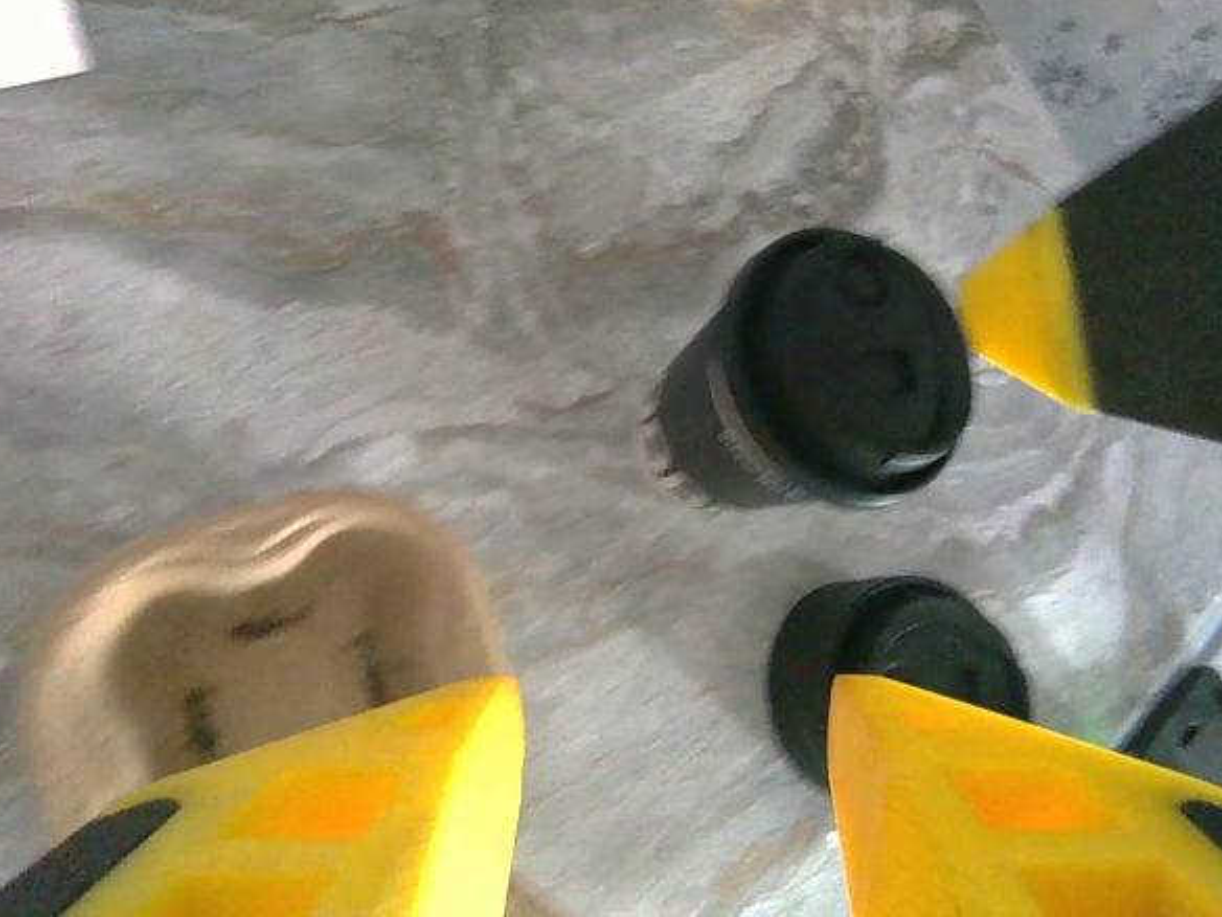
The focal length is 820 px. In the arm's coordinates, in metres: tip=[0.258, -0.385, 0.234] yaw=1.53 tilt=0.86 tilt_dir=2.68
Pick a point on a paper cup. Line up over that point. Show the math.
Paper cup: at (704, 440)
Where the gripper would land: (406, 700)
Offset right in the picture: about 0.078 m
Offset up in the picture: about 0.082 m
Picture right, in the arm's axes = (cos(yaw), sin(yaw)) = (cos(1.53), sin(1.53)) = (0.041, 0.999)
Picture up, in the arm's axes = (-sin(yaw), cos(yaw)) = (-0.999, 0.041)
Move = offset right * picture right + offset up * picture up = 0.078 * (0.041, 0.999) + 0.082 * (-0.999, 0.041) = (-0.079, 0.081) m
New position = tip + move = (0.258, -0.385) + (-0.079, 0.081) = (0.179, -0.304) m
Length of the move = sqrt((-0.079)^2 + 0.081^2) = 0.113 m
Already lined up (within 0.02 m)? 0.113 >= 0.02, so no
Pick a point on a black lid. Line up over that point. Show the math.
Black lid: at (850, 365)
Where the gripper would land: (406, 700)
Offset right in the picture: about 0.098 m
Offset up in the picture: about 0.093 m
Picture right, in the arm's axes = (cos(yaw), sin(yaw)) = (cos(1.53), sin(1.53)) = (0.041, 0.999)
Picture up, in the arm's axes = (-sin(yaw), cos(yaw)) = (-0.999, 0.041)
Move = offset right * picture right + offset up * picture up = 0.098 * (0.041, 0.999) + 0.093 * (-0.999, 0.041) = (-0.089, 0.102) m
New position = tip + move = (0.258, -0.385) + (-0.089, 0.102) = (0.169, -0.283) m
Length of the move = sqrt((-0.089)^2 + 0.102^2) = 0.135 m
Already lined up (within 0.02 m)? 0.135 >= 0.02, so no
